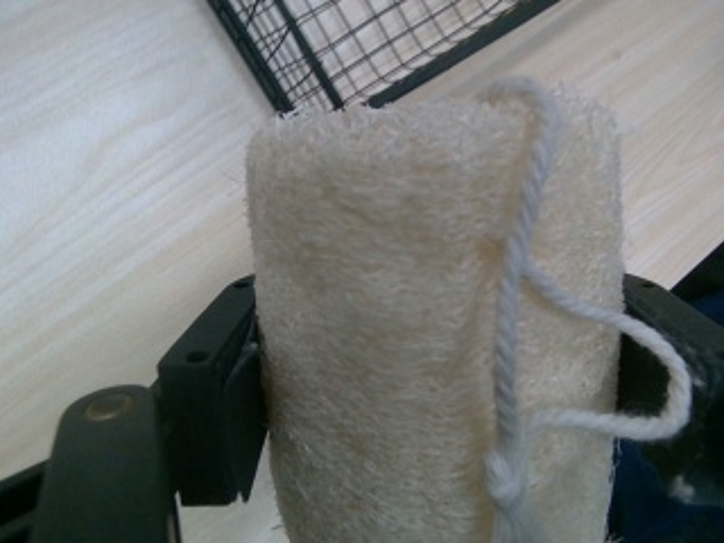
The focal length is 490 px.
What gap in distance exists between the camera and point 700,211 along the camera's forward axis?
309 millimetres

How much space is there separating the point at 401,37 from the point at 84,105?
0.14m

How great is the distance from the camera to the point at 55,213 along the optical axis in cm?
19.5

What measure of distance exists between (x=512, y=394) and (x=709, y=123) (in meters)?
0.33

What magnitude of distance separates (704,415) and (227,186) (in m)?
0.19

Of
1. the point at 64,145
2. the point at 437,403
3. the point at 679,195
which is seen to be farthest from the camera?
the point at 679,195

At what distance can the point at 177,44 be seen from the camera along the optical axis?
0.651ft

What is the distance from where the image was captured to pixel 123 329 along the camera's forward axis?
210 millimetres

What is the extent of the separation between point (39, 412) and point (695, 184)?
377 millimetres

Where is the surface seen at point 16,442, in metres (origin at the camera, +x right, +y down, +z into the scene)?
(-0.139, 0.069, 0.205)

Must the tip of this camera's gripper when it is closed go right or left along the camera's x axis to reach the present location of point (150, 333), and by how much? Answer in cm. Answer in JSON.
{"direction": "left", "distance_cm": 10.6}

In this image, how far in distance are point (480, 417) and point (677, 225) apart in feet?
1.02

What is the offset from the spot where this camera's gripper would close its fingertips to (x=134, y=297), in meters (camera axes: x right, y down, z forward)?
(-0.111, 0.003, 0.097)

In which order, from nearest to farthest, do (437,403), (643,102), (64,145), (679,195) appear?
(437,403) → (64,145) → (643,102) → (679,195)

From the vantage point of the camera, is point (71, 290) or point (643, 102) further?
point (643, 102)

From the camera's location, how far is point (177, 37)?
0.649 ft

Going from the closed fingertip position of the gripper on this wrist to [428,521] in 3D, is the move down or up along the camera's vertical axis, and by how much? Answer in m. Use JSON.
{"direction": "down", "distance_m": 0.025}

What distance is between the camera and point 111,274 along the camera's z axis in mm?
205

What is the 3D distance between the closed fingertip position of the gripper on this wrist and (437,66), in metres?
0.16

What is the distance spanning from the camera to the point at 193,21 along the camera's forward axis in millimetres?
199

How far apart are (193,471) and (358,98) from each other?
0.624ft

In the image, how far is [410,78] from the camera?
0.23 m

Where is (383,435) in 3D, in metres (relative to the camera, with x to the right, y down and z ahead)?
(0.003, 0.021, 0.062)

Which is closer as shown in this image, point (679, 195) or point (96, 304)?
point (96, 304)

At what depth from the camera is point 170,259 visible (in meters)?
0.21

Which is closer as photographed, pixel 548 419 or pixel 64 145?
pixel 548 419

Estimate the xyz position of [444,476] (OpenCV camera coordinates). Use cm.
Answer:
(1.1, 2.6, 6.2)
